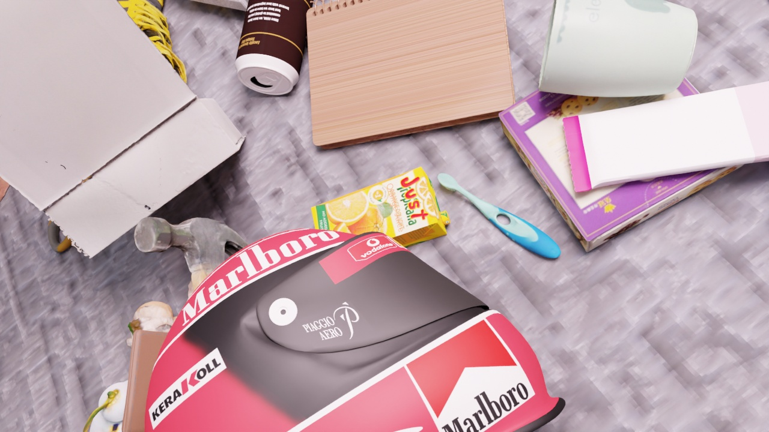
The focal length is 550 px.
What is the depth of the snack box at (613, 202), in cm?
47.9
